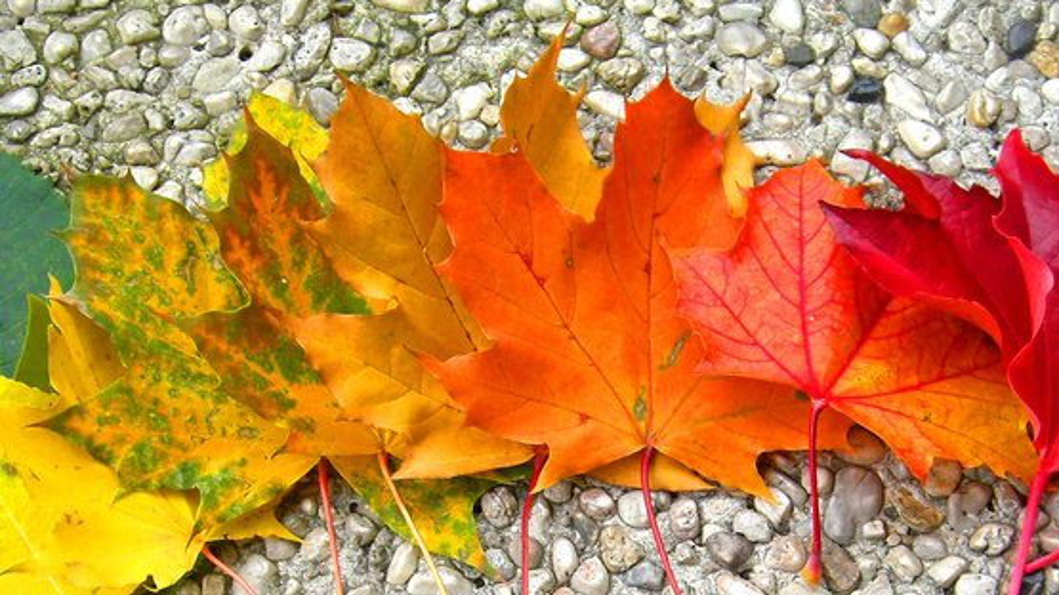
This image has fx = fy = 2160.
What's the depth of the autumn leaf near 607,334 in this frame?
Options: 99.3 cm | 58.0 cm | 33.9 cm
58.0 cm
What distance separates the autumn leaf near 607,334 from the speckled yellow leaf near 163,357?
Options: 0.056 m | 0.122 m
0.122 m
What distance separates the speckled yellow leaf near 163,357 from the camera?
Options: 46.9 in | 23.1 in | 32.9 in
23.1 in
